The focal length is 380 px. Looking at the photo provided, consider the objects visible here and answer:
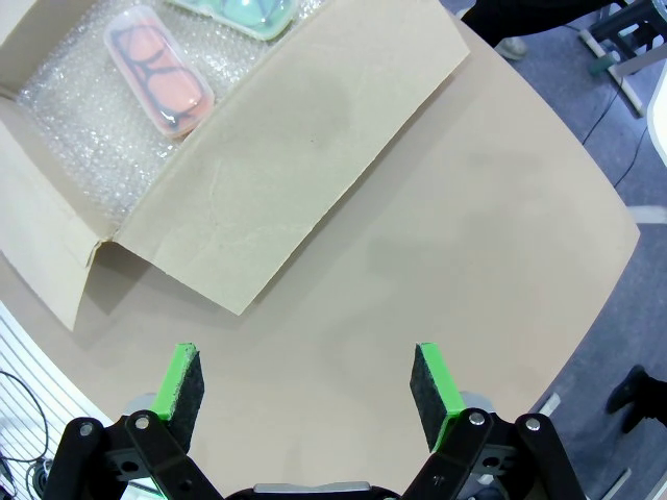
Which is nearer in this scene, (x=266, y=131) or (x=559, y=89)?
(x=266, y=131)

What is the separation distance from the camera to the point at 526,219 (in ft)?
1.22

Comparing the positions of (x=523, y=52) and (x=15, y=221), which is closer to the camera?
(x=15, y=221)

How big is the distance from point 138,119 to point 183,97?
53 millimetres

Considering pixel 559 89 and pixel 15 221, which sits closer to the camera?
pixel 15 221

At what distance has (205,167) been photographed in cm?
26.0

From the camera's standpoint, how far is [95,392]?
1.142ft

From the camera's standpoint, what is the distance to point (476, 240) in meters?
0.37

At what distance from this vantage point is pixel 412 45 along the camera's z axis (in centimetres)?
29.2

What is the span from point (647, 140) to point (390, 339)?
74.87 inches

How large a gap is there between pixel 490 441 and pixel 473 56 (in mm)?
396

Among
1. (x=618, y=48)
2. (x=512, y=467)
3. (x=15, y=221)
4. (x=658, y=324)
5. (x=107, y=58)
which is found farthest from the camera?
(x=658, y=324)

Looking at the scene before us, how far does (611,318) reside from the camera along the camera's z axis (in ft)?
4.50

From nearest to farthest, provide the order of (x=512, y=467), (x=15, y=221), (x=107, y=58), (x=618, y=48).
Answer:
1. (x=512, y=467)
2. (x=15, y=221)
3. (x=107, y=58)
4. (x=618, y=48)

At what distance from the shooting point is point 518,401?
389 millimetres

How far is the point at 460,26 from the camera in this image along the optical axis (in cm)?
35.2

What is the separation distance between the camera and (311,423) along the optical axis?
0.37 m

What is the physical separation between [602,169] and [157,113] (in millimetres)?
1686

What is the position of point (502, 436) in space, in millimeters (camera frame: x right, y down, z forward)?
(48, 51, 92)

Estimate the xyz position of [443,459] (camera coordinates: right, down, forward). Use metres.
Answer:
(0.027, 0.049, 0.080)

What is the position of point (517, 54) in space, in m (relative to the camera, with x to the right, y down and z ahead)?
(0.738, -0.818, 1.241)

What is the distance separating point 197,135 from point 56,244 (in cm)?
15.3

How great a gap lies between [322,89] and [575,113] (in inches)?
60.21
